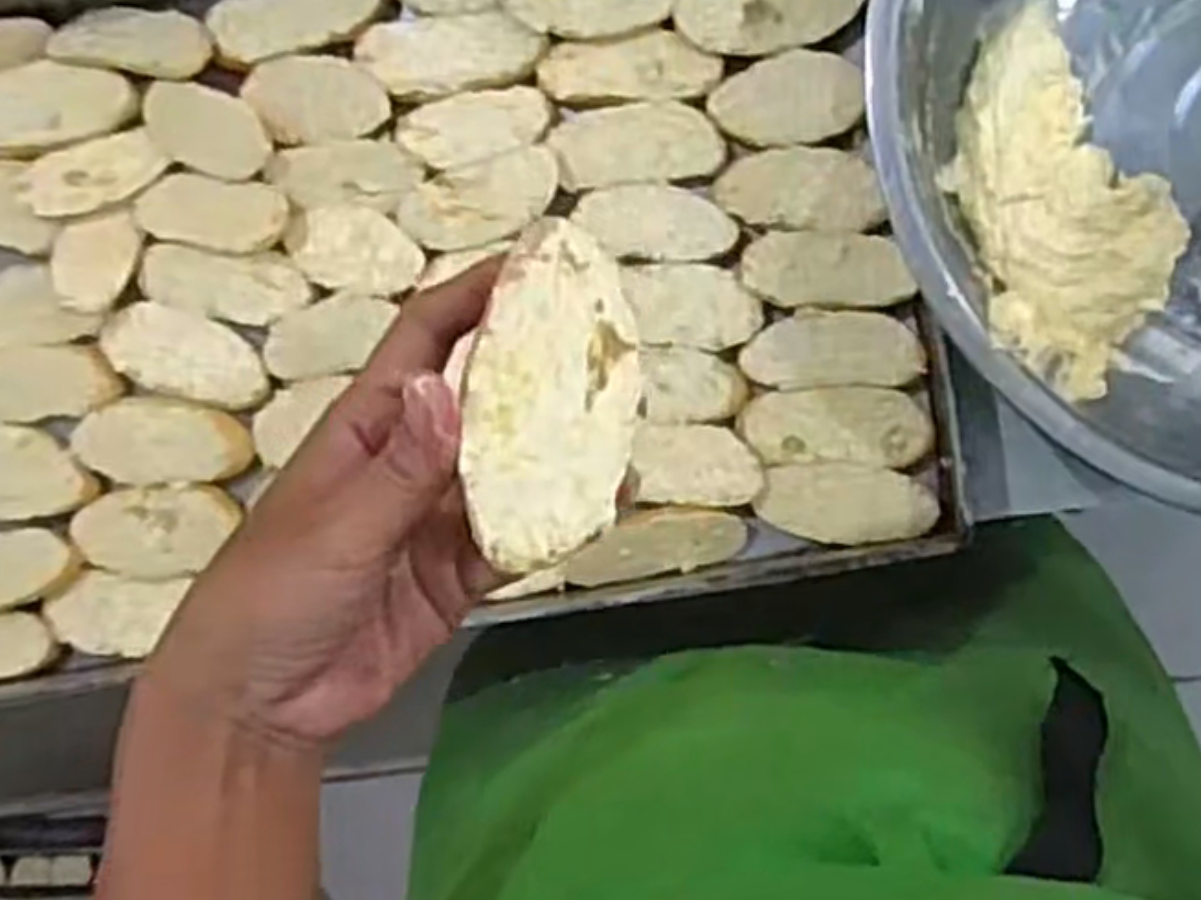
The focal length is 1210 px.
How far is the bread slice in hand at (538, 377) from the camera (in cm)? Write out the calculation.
Endpoints: (552, 218), (552, 570)
Real size ≈ 8.9 cm
Size in the image = 570 - 218 = 352 px
Distance = focal length × real size / size in the image = 1210 × 8.9 / 352 = 30.6 cm
